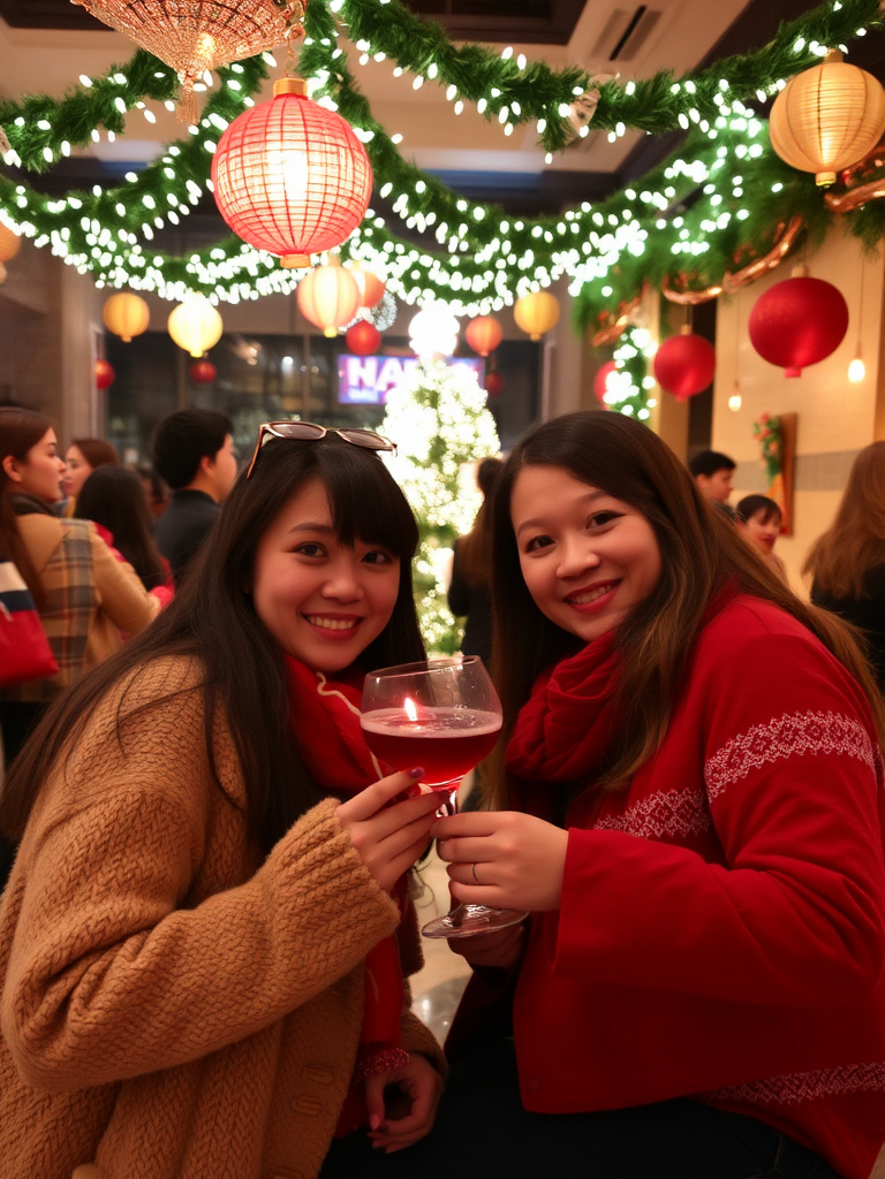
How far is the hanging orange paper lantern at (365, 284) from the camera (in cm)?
632.8
